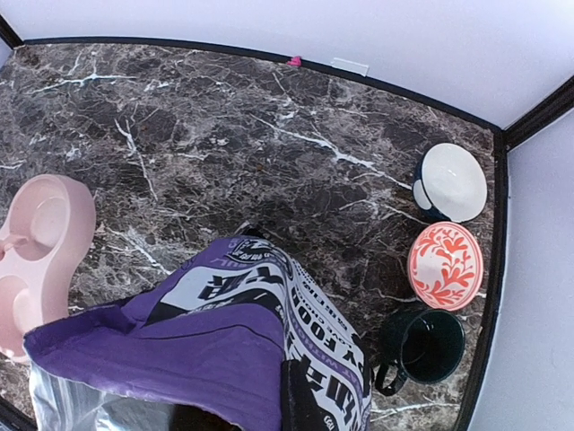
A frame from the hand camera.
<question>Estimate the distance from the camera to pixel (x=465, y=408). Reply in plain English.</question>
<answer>The distance from the camera to pixel (x=465, y=408) is 36.2 centimeters.</answer>
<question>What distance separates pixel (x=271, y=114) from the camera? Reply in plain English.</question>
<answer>The scene depth at pixel (x=271, y=114) is 44.8 centimeters.</answer>
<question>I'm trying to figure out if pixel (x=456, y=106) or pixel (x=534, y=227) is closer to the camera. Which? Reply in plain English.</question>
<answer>For pixel (x=456, y=106) versus pixel (x=534, y=227), closer to the camera is pixel (x=534, y=227).</answer>
